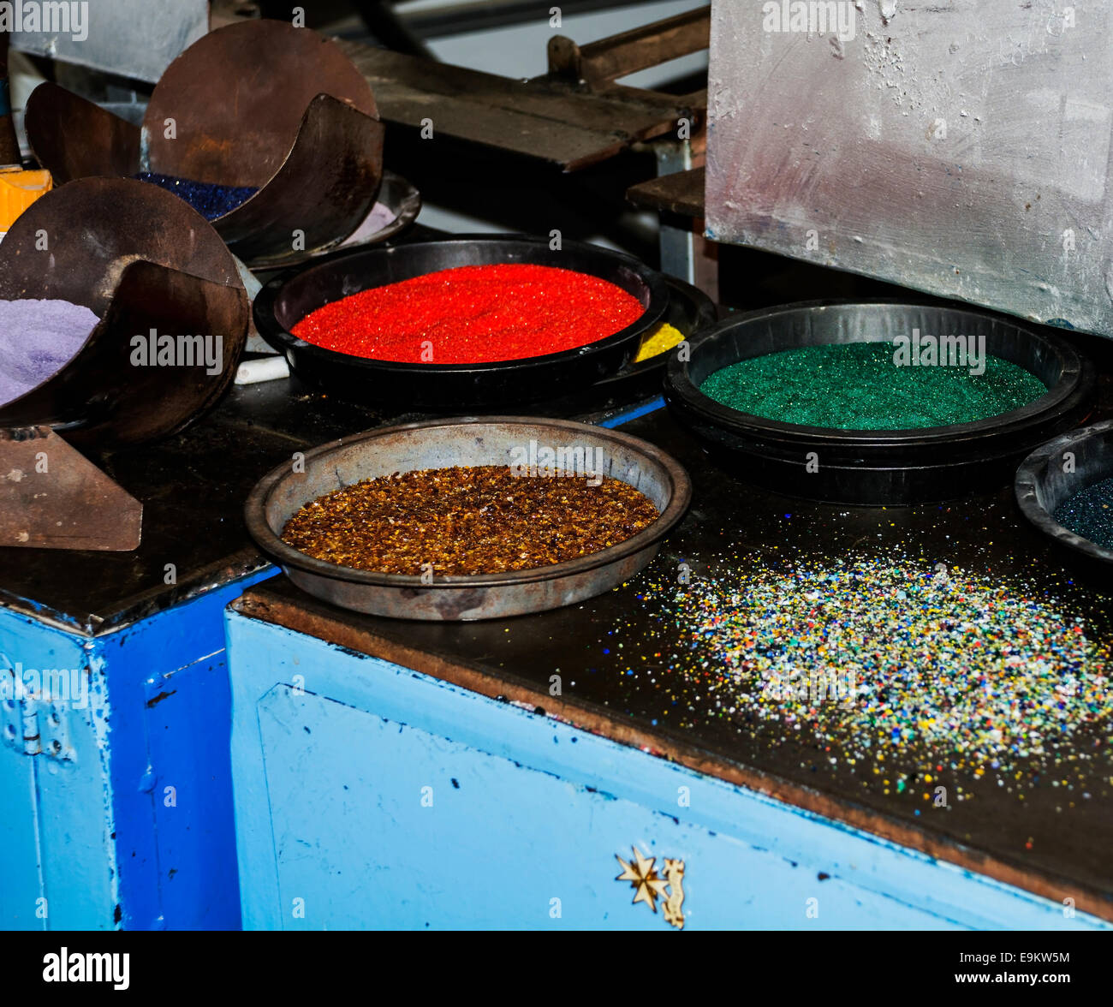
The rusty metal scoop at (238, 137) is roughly 6.5 inches across.
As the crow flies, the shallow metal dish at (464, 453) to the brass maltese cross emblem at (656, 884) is 12.2 inches.
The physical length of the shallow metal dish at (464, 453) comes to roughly 9.1 inches.
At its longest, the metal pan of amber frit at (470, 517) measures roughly 9.2 inches.
